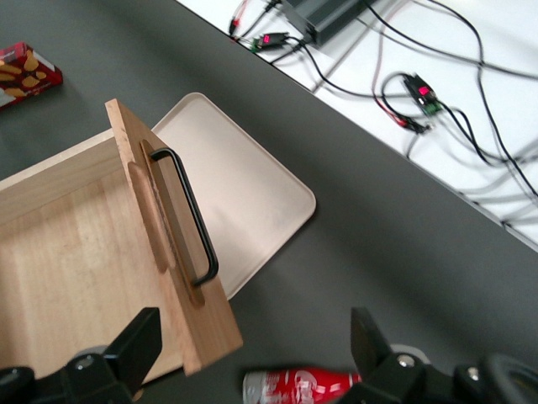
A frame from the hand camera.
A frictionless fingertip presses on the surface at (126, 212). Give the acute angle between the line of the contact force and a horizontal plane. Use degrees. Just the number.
87
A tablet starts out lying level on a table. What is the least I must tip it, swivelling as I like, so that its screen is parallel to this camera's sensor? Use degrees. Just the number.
18
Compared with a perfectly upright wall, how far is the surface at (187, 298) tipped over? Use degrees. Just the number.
0
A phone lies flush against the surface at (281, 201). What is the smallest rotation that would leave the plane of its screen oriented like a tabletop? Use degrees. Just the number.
1
